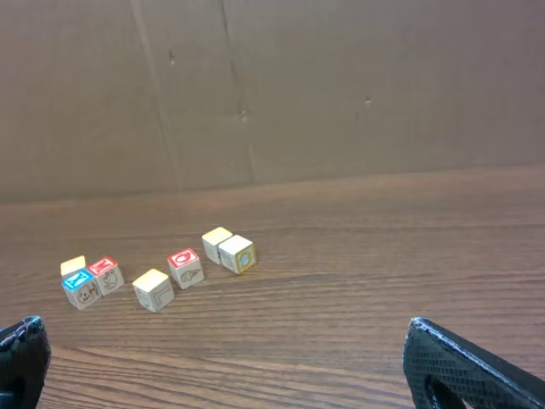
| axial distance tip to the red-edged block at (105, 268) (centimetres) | 29.6 |
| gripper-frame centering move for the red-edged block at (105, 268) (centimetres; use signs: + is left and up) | [+14.5, -18.4] |
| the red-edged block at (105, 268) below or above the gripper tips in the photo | above |
